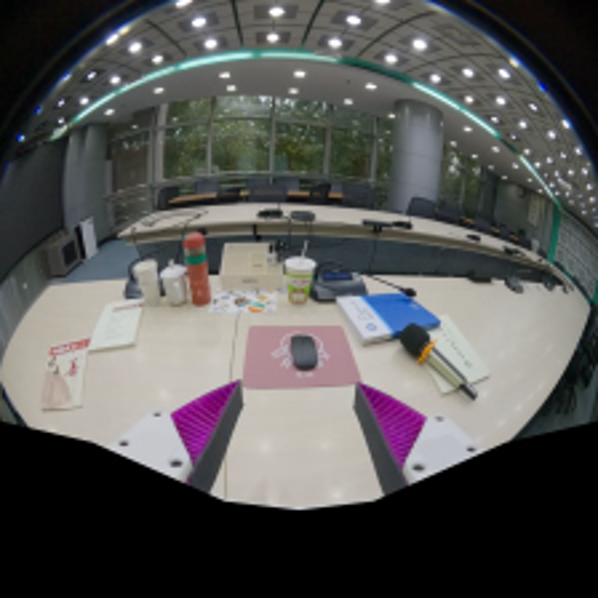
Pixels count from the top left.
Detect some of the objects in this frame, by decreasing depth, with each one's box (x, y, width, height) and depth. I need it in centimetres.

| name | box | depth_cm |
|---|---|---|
| beige box | [219, 243, 64, 48] | 81.2 |
| sticker sheet | [211, 291, 67, 24] | 73.2 |
| green and white cup | [286, 256, 29, 48] | 66.0 |
| red bottle | [184, 232, 27, 75] | 62.5 |
| white notepad | [427, 315, 62, 77] | 58.0 |
| white notepad | [88, 299, 56, 53] | 55.1 |
| black computer mouse | [291, 334, 27, 37] | 54.2 |
| pink mouse pad | [243, 326, 117, 64] | 53.0 |
| black conference microphone | [398, 323, 80, 75] | 52.5 |

